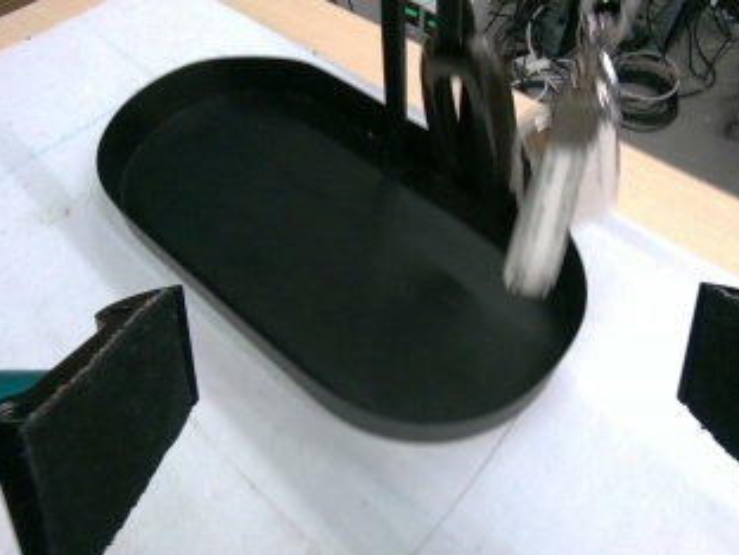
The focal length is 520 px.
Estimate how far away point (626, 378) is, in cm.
24.7
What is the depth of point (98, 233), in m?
0.30
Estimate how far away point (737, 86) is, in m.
1.37
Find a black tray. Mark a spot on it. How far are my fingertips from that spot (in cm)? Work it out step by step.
Where the fingertips would meet: at (421, 323), depth: about 11.2 cm
Black tray: at (344, 247), depth: about 28.7 cm
Ahead = object depth - fingertip depth = 28.7 - 11.2 = 17.5 cm
Right of the fingertips: about -2.8 cm
Down from the fingertips: about -2.9 cm
Distance = sqrt(ahead^2 + right^2 + down^2) = sqrt(17.5^2 + (-2.8)^2 + (-2.9)^2) = 18.0 cm
